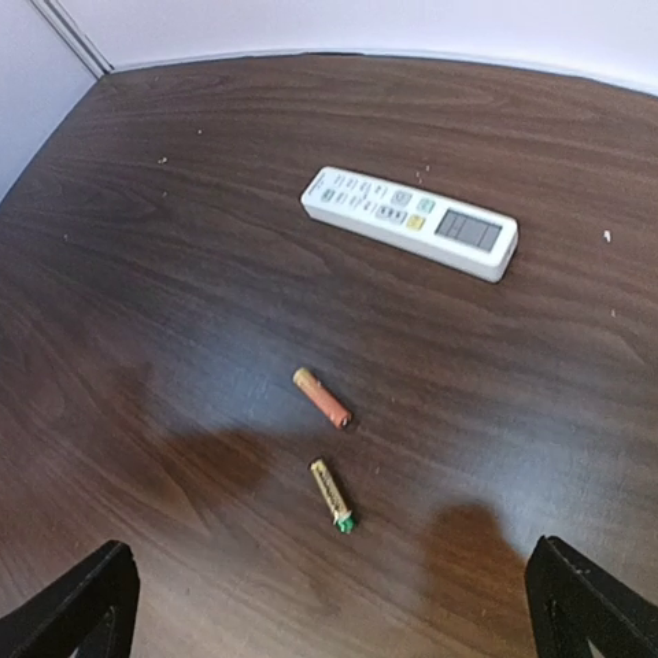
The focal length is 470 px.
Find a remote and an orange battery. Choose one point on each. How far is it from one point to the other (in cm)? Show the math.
Remote: pixel (464, 236), depth ~ 26.5 cm
Orange battery: pixel (336, 411), depth ~ 25.7 cm
Gap across the image ~ 12.7 cm
Depth gap = 26.5 - 25.7 = 0.8 cm
Distance = sqrt(gap across the image**2 + depth gap**2) = sqrt(12.7**2 + 0.8**2) = 12.7 cm
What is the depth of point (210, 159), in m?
0.415
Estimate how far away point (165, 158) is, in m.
0.446
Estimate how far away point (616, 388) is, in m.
0.215
